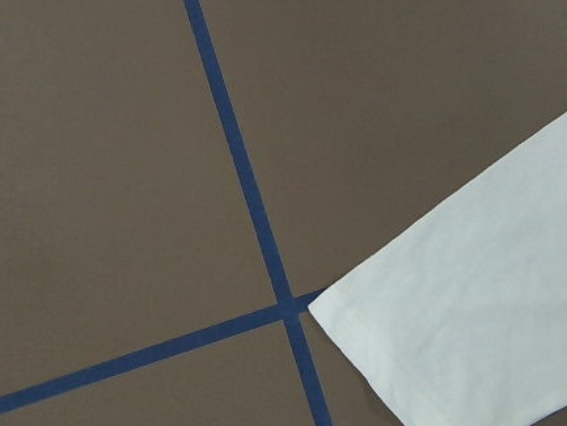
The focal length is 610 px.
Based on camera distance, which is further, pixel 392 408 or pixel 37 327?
pixel 37 327

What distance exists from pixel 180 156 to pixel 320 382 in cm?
16.6

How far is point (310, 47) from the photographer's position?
396 mm

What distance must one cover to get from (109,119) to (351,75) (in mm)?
161

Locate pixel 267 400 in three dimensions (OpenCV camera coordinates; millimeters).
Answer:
(-9, 112, 372)

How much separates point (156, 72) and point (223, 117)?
0.181 ft

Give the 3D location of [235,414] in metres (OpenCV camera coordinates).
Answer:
(-0.029, 0.120, 0.373)

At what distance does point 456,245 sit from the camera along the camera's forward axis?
1.207 ft

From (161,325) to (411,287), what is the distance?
15.5cm

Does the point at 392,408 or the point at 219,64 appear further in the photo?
the point at 219,64

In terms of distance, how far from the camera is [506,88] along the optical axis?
0.376 metres

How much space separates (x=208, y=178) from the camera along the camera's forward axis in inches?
15.49

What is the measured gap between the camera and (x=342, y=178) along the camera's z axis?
383 millimetres

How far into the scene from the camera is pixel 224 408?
1.229 feet

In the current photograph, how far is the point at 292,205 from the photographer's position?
385 mm

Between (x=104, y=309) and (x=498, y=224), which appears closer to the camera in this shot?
(x=498, y=224)

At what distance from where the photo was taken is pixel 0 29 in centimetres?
42.5

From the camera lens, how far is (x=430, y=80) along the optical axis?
38.3 cm

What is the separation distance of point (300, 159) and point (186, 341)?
0.133 meters

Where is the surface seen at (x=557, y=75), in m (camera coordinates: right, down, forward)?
(0.174, -0.087, 0.373)

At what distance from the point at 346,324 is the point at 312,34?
188 mm
